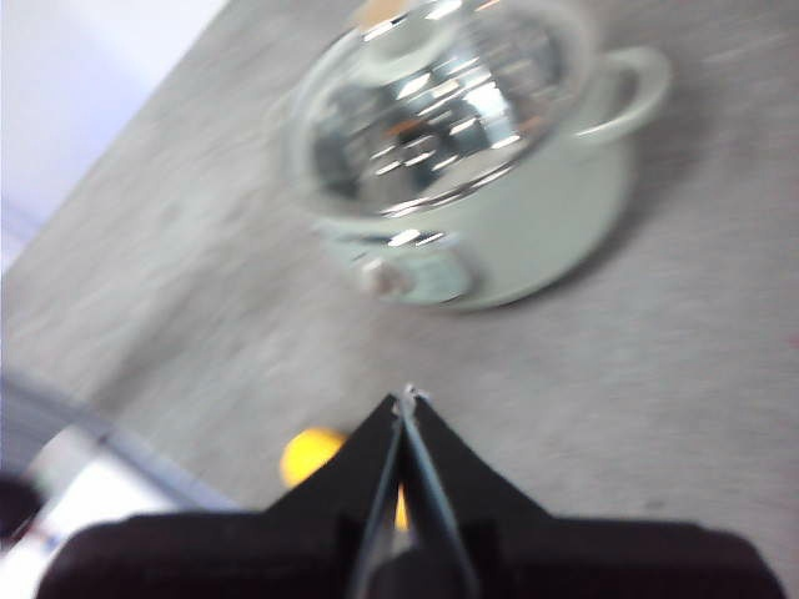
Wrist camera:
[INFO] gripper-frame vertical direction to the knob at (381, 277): down
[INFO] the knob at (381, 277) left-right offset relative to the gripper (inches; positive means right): -0.7
